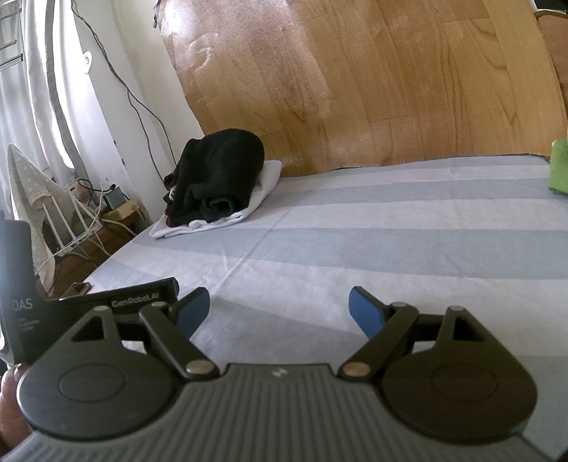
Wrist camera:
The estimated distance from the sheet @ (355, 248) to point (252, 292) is 4.0 inches.
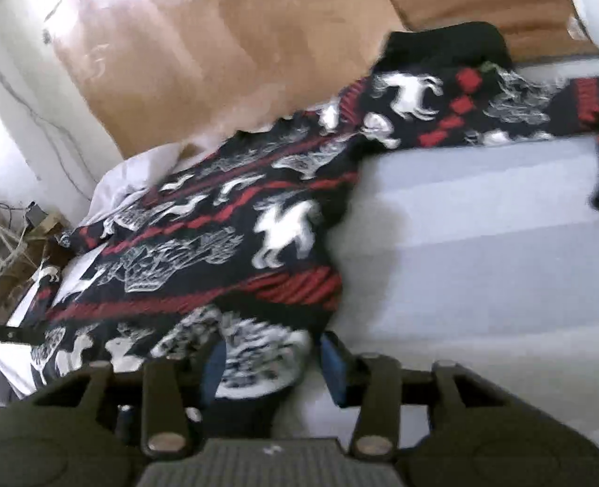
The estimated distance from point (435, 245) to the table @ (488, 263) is 1.5 inches.
